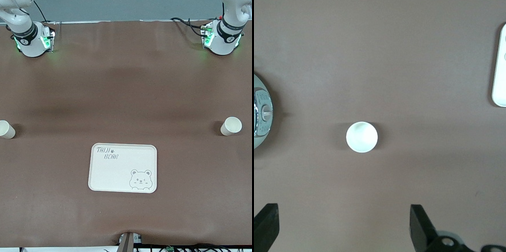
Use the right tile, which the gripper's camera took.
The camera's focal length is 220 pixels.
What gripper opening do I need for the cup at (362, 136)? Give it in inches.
about 3.0 in

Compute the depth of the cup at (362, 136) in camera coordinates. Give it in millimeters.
about 546 mm

